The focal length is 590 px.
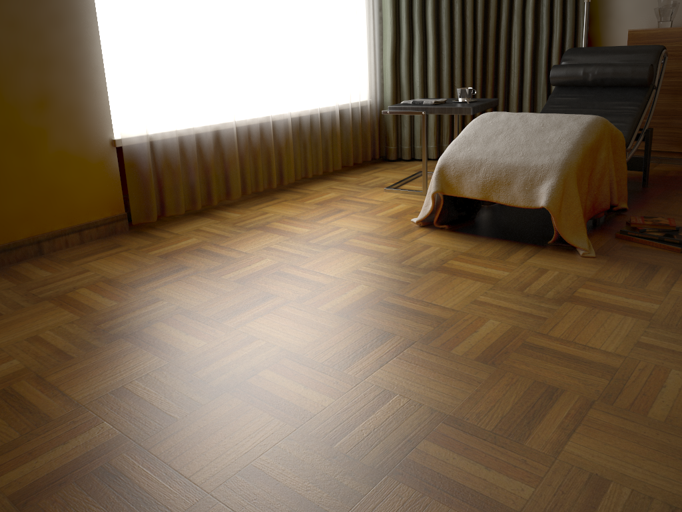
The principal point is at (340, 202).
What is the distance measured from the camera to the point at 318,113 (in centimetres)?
389

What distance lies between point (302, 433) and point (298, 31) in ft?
9.27

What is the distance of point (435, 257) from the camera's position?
246cm

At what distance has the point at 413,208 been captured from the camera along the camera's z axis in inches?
127

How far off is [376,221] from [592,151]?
1.07 m

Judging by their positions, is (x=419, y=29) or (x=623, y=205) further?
(x=419, y=29)

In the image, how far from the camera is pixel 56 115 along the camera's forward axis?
2687mm

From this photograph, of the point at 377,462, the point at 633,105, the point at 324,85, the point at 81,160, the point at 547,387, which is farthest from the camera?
the point at 324,85

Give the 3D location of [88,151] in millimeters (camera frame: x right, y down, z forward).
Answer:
(-1214, -246, 2824)

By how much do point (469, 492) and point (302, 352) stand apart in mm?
692

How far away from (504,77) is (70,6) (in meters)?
3.06

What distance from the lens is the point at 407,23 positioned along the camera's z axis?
13.9 feet

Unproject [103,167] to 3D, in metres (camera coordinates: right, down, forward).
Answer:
(-1.17, -0.18, 2.90)

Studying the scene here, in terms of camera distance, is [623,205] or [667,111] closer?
[623,205]

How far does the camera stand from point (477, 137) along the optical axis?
277 cm

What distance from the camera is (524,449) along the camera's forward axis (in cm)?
128

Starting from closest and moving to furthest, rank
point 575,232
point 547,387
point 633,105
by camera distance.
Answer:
point 547,387
point 575,232
point 633,105

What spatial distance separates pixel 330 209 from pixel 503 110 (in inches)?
78.5

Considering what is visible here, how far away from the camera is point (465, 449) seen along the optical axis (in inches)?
50.8

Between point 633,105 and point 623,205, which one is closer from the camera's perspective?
point 623,205

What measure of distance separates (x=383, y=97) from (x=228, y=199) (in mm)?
1619

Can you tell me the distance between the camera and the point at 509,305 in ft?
6.50

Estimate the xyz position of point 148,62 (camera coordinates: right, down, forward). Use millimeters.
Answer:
(-959, -699, 2926)
